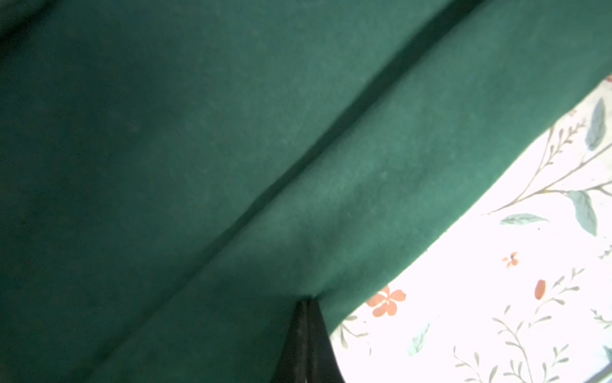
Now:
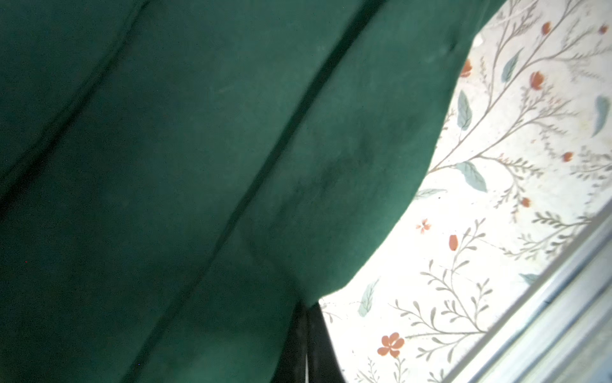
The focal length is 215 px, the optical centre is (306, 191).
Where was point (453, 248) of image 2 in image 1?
[538, 296]
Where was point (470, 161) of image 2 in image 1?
[587, 192]
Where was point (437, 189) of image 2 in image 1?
[539, 218]
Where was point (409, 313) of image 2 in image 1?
[466, 365]
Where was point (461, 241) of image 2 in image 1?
[549, 289]
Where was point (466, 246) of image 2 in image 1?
[553, 297]
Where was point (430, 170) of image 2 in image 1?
[537, 189]
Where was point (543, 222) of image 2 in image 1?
out of view
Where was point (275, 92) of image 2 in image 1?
[381, 26]
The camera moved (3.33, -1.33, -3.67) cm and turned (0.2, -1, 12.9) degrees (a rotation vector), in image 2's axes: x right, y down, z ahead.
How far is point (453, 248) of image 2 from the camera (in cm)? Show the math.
Match in image 1: (538, 296)
Lens distortion: small, but non-square pixels can throw off triangulation
Depth ≈ 15.1 cm
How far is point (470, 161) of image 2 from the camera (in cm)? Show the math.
Match in image 1: (587, 192)
Lens distortion: small
Without the rotation = (587, 192) rotated by (-0.2, 1, -12.9) degrees = (590, 128)
Shift in x = 590 - 470 = 120 px
Pixels from centre = 590 - 306 = 284 px
Depth = (focal length · move right - pixels from centre · move ahead) / shift = (215 · 3.33 - 284 · (-3.67)) / 120 = (715.95 - (-1042.28)) / 120 = 1758.23 / 120 = 14.7 cm
